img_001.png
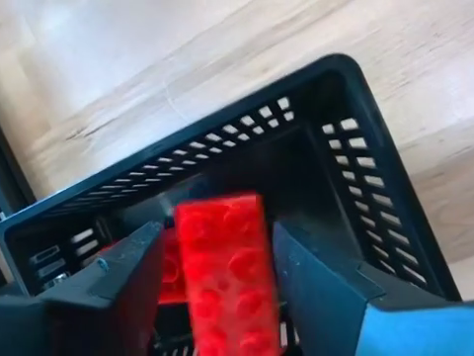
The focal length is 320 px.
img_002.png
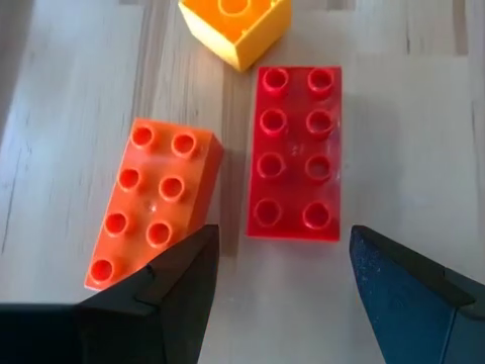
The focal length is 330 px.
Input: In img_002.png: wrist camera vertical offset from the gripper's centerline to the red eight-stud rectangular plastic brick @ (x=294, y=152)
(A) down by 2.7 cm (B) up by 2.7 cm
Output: B
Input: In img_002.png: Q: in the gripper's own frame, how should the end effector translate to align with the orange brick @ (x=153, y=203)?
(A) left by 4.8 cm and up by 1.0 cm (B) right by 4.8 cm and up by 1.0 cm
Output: A
